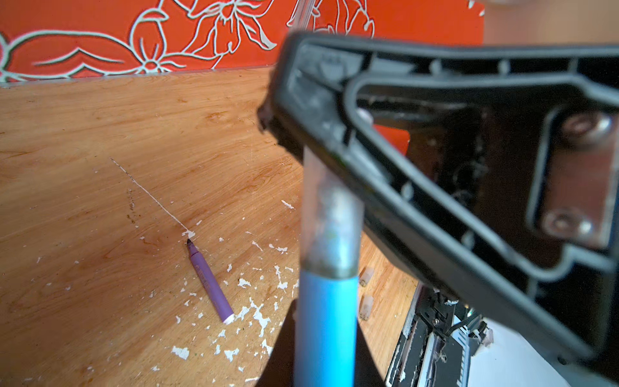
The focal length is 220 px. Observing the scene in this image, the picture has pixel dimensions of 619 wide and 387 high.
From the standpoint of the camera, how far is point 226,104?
534 mm

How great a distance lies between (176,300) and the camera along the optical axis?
0.900 ft

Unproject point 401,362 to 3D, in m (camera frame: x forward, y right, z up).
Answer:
(0.347, 0.138, -0.264)

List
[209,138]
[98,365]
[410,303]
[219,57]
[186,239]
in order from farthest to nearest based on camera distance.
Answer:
[219,57] → [209,138] → [410,303] → [186,239] → [98,365]

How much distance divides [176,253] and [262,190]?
0.174 metres

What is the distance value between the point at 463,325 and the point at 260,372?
1.735 feet

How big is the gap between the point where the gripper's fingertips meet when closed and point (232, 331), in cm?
24.7

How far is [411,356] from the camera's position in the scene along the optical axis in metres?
0.359

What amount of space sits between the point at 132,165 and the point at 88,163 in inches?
2.02

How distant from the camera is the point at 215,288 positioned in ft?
0.945

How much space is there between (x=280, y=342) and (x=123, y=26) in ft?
2.023

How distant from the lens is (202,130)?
45.5cm

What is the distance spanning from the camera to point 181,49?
0.532 m

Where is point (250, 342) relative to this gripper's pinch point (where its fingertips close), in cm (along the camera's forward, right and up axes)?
(18.6, -8.2, -13.8)

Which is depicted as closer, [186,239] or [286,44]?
[286,44]

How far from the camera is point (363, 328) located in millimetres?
348

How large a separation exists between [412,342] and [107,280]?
45.5cm

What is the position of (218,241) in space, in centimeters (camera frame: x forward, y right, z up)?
(33.8, -15.0, -8.0)

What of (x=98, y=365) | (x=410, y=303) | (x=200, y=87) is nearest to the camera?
(x=98, y=365)

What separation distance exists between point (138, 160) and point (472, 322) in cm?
69.4

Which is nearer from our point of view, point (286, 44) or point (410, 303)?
point (286, 44)

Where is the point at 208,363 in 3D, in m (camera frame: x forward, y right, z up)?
(0.254, -0.124, -0.194)

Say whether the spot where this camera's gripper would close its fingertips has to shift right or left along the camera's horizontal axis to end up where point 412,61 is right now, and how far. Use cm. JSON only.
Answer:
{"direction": "right", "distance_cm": 2.1}

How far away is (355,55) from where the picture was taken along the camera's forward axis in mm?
42

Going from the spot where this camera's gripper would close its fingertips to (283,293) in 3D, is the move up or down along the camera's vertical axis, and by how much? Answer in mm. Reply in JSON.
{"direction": "down", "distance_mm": 103}

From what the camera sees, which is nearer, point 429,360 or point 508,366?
point 429,360

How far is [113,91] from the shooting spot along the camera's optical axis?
420 mm
